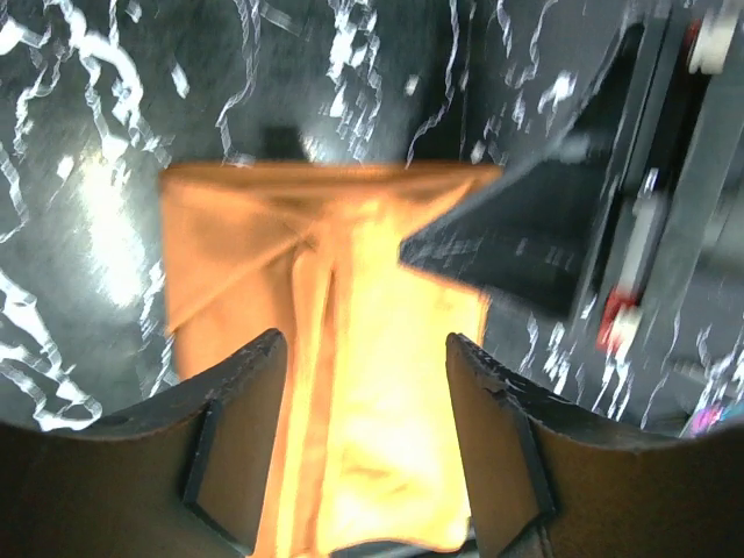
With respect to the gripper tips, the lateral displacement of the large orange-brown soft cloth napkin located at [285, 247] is 3.9 cm to the left.
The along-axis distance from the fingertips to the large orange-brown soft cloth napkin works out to 6.4 cm.
